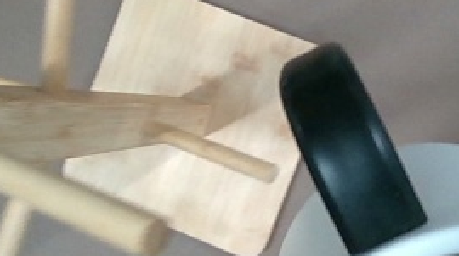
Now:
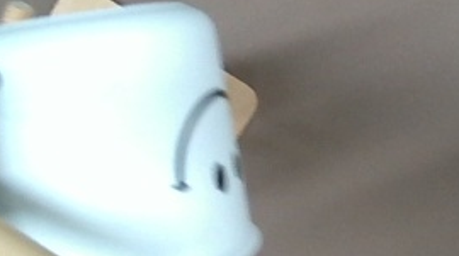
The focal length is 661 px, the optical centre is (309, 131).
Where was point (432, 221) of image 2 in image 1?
out of view
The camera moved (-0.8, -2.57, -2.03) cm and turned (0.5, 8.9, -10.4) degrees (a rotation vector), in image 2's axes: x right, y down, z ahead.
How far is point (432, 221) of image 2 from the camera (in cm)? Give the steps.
Match in image 1: out of view, so can't triangulate
Depth ≈ 49.5 cm
